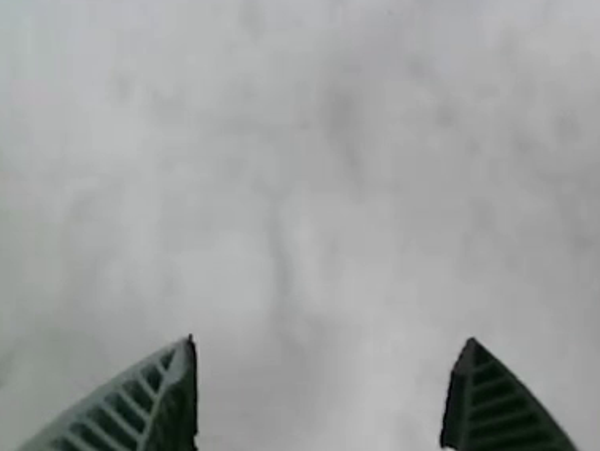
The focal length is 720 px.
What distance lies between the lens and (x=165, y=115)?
0.188m

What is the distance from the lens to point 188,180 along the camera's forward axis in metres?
0.182

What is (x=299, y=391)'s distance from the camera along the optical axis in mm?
164

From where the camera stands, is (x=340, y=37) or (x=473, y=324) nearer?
(x=473, y=324)

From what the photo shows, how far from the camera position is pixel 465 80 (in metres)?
0.176

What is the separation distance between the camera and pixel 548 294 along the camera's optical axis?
6.30 inches

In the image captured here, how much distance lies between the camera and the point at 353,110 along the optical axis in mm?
179

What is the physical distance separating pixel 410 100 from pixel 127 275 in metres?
0.082

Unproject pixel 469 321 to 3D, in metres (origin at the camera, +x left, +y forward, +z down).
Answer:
(-0.037, 0.162, 0.021)

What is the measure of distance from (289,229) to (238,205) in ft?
0.048

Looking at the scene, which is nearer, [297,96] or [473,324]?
[473,324]

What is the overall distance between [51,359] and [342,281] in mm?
76

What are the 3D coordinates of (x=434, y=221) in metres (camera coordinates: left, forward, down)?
(-0.031, 0.169, -0.001)

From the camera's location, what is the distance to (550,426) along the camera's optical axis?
10.1 centimetres

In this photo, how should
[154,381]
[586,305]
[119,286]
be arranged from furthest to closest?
[119,286], [586,305], [154,381]

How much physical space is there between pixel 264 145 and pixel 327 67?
25 mm

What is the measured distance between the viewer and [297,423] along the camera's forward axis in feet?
0.532

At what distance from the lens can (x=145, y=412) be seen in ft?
0.342

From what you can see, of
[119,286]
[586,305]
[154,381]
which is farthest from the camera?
[119,286]

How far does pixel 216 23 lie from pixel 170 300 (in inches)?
2.98

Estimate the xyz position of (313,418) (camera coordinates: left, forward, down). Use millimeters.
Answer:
(-3, 162, 43)

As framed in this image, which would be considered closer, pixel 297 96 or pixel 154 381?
pixel 154 381
